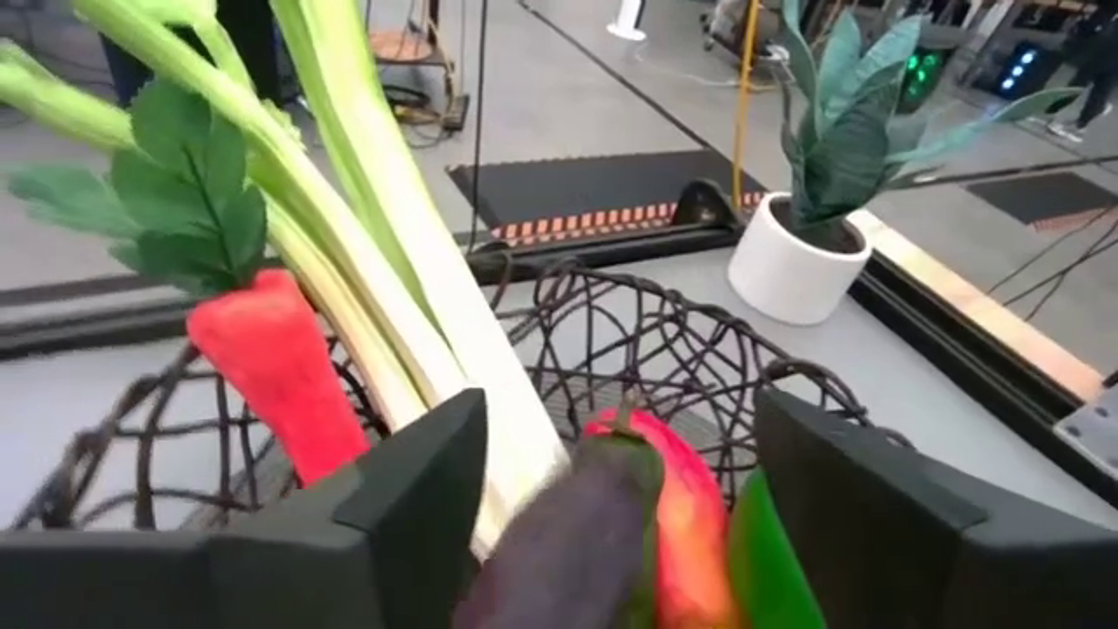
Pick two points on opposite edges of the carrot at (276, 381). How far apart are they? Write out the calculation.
Real size ≈ 3.1 cm
Opposite edges: (247, 399), (328, 350)
Apparent size = √((328 − 247)² + (399 − 350)²) = 95 px
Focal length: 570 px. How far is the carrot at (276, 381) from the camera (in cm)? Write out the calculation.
Distance = focal length × real size / apparent size = 570 × 3.1 / 95 = 18.6 cm
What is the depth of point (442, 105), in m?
2.692
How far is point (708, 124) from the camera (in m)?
3.329
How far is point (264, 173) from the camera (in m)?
0.200
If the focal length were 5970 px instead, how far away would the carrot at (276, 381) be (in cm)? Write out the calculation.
Distance = focal length × real size / apparent size = 5970 × 3.1 / 95 = 194.8 cm
